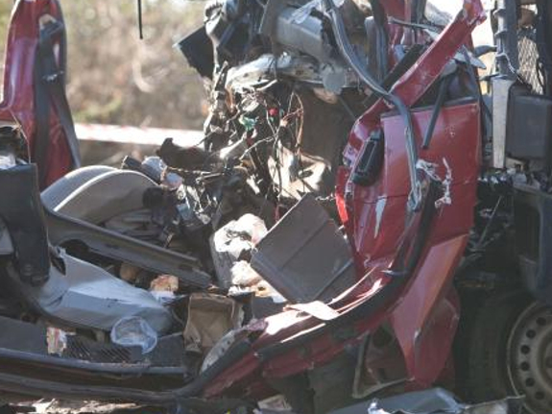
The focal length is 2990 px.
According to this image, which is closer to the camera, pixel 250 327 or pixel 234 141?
pixel 250 327

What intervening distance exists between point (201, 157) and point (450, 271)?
4.45m

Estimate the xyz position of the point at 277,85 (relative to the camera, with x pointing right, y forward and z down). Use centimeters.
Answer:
(1, 1455, -59)

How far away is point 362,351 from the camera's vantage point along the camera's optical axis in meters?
11.8

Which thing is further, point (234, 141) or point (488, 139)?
point (234, 141)

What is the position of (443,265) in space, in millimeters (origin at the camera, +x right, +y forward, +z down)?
(638, 11413, 224)

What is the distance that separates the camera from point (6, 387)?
11456mm

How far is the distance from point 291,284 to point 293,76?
6.02 feet

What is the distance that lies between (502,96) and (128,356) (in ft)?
6.55

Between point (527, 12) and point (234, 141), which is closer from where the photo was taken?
point (527, 12)

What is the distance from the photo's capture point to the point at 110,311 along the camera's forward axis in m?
12.5

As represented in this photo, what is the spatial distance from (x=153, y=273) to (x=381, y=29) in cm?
163

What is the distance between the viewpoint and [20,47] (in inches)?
655

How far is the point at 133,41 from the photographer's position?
43778 millimetres

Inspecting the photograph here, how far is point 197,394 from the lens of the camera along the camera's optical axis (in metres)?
11.9

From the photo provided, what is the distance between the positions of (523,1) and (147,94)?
99.2 ft

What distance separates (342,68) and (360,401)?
2.19 m

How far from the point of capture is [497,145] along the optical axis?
11.4 m

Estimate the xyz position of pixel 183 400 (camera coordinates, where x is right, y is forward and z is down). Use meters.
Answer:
(-0.36, 11.82, 0.76)

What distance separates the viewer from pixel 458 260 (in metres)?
11.5

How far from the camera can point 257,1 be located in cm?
1488
